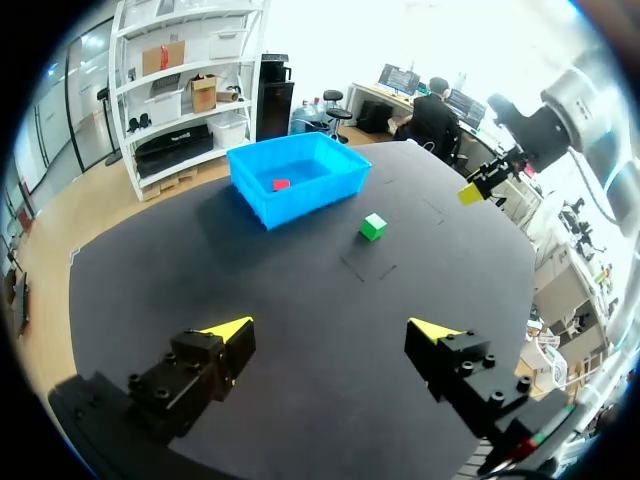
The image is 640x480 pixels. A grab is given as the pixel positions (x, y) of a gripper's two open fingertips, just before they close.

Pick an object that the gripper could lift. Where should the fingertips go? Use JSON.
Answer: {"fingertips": [[359, 221], [377, 243]]}

